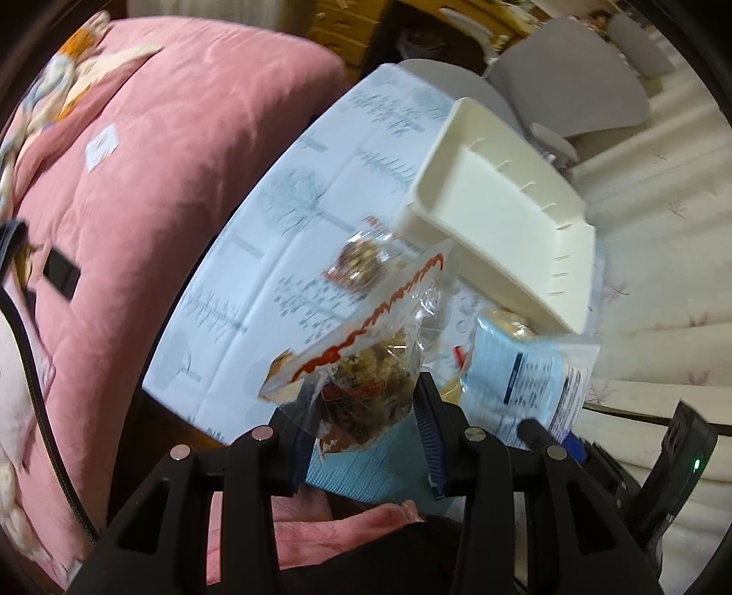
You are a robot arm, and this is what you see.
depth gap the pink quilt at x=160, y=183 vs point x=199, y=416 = 116 mm
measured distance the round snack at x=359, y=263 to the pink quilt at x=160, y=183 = 424 mm
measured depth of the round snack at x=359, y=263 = 303 mm
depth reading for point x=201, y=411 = 268 mm
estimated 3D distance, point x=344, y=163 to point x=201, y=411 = 358 mm
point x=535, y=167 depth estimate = 362 mm
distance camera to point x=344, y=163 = 342 mm
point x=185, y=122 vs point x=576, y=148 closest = Point x=185, y=122
